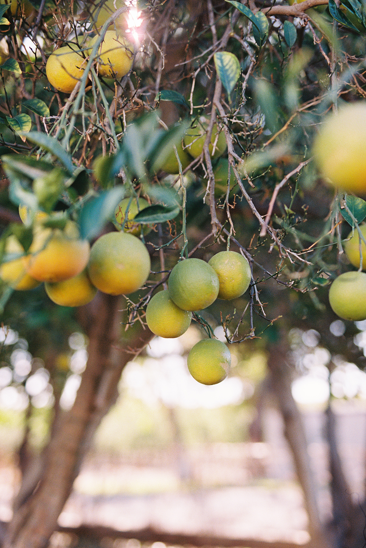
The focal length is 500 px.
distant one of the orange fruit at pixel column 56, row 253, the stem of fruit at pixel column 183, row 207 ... The stem of fruit.
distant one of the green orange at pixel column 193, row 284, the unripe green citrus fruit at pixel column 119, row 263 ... The green orange.
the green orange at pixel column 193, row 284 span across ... 7.1 centimetres.
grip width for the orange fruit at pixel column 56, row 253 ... 7.2 centimetres.
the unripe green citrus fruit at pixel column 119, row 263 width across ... 7.5 centimetres.
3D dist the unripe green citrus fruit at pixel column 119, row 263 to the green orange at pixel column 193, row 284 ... 13.0 centimetres.
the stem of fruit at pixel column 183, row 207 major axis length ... 16.2 centimetres.
